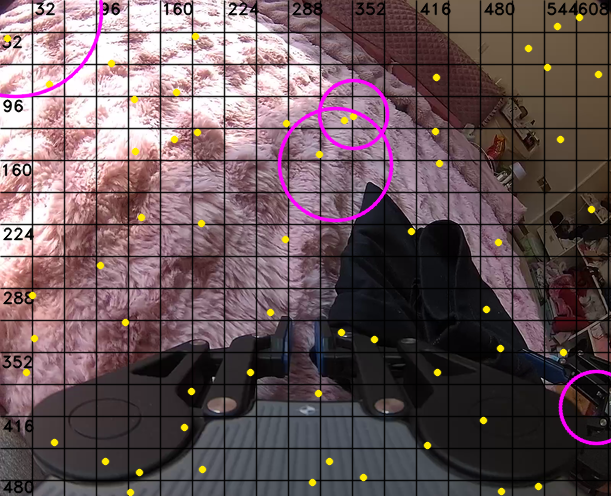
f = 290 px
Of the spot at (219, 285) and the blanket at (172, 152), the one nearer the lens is the spot at (219, 285).
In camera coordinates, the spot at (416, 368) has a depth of eight centimetres.
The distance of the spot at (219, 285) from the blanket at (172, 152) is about eleven centimetres.
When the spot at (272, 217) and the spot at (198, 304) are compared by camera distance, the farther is the spot at (272, 217).
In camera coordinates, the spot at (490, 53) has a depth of one hundred forty-two centimetres.
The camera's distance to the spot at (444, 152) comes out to sixty-seven centimetres.
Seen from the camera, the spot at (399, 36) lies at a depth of one hundred forty-three centimetres.
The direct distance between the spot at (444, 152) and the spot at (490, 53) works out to one hundred eighty centimetres.
